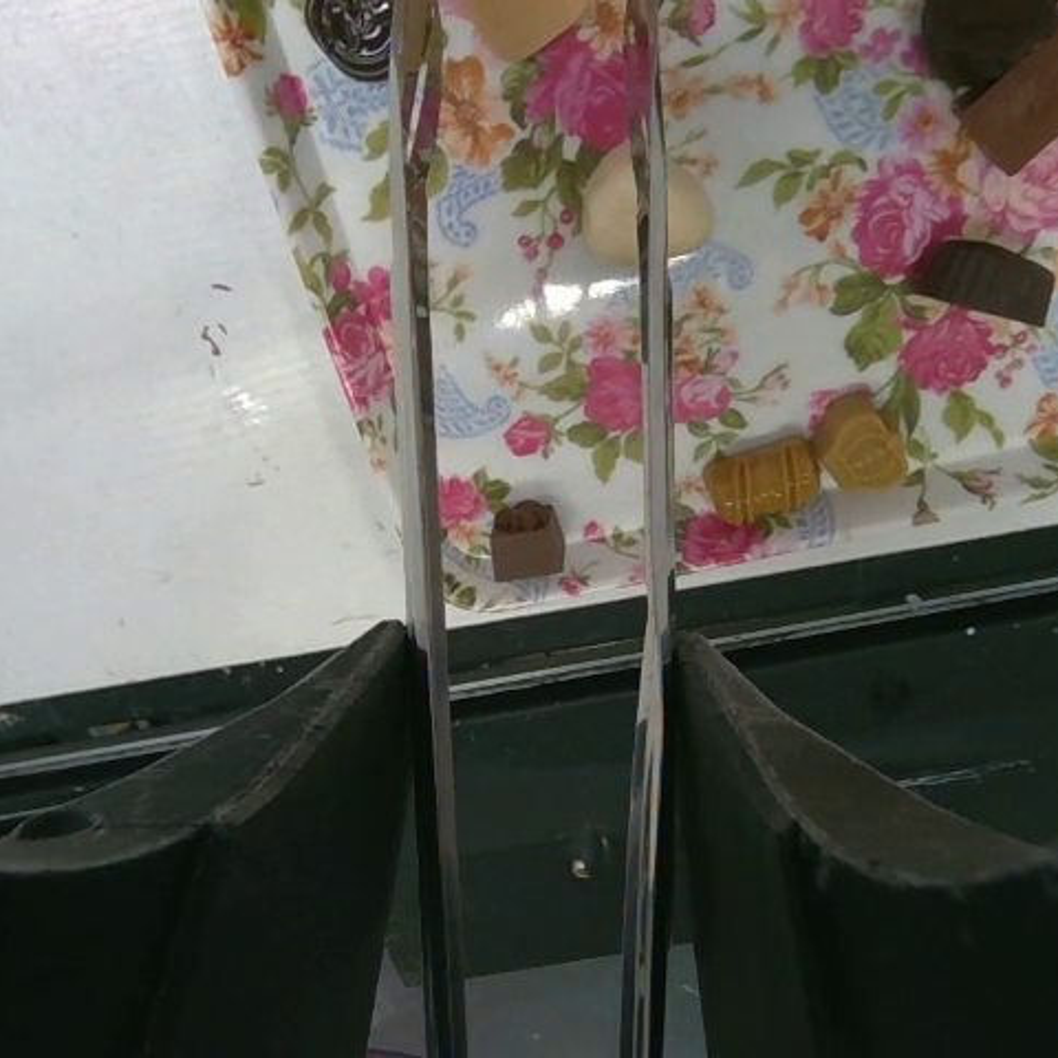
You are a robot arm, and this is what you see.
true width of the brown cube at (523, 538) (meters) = 0.020
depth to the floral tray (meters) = 0.240
